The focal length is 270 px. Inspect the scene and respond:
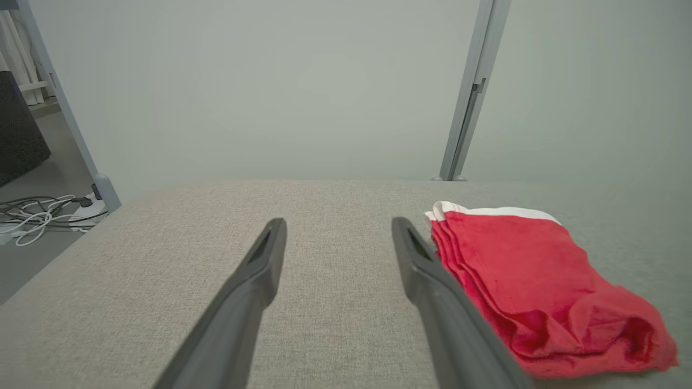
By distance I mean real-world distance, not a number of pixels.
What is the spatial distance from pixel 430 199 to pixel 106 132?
2.851ft

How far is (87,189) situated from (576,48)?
1701mm

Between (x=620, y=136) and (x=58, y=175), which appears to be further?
(x=58, y=175)

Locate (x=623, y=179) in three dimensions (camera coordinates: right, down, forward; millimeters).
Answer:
(870, -90, 786)

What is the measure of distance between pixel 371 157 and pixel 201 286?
59.0 cm

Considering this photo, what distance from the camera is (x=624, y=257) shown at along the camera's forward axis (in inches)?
12.11

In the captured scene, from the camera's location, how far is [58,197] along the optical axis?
966 mm

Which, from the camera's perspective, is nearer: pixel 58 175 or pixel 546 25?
pixel 546 25

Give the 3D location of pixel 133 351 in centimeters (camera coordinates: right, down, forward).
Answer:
(-15.8, 10.8, 19.0)

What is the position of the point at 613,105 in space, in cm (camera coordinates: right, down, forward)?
(73.5, -28.1, 68.3)

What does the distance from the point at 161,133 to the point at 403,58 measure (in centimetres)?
66.6

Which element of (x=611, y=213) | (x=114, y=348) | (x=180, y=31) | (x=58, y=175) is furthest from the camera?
(x=58, y=175)

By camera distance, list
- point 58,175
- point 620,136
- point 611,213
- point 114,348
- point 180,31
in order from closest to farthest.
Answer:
point 114,348 < point 611,213 < point 180,31 < point 620,136 < point 58,175

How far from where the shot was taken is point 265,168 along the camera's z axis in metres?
0.766

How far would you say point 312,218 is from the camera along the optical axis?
336mm

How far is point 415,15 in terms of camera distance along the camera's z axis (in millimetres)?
588

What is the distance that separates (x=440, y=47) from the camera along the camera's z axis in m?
0.621

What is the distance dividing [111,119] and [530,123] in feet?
3.741

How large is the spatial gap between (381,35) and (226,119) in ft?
1.449

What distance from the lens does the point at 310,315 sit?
210mm

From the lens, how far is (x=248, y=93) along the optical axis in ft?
2.176

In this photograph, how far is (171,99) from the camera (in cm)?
66.5

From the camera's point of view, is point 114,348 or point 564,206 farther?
point 564,206
